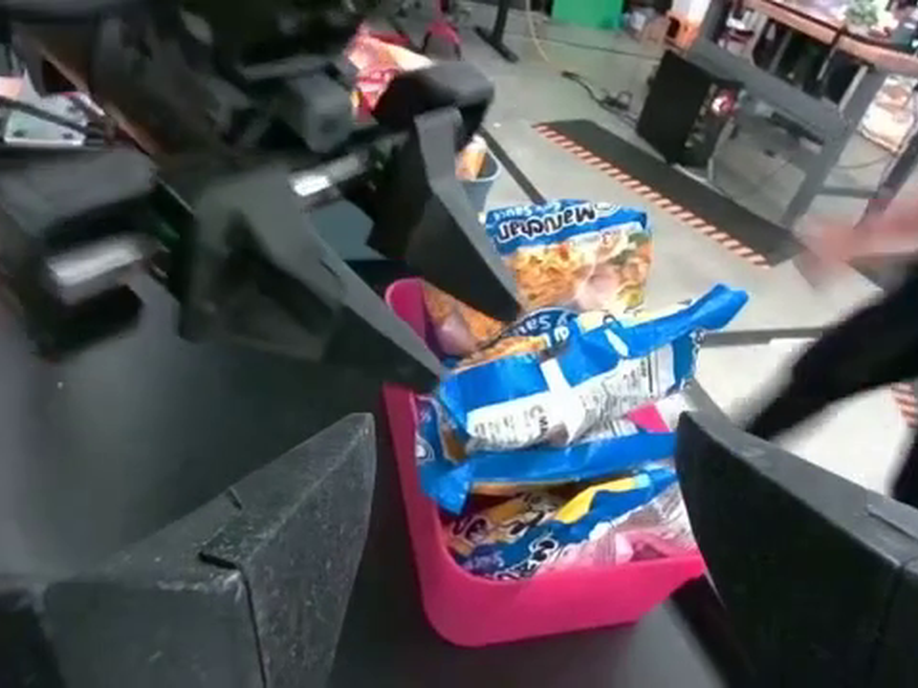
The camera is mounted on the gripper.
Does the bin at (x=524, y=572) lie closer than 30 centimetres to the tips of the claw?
Yes

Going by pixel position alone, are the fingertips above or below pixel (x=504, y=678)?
Above

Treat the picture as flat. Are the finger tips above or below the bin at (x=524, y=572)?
Above

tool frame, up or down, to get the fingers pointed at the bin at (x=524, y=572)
Down

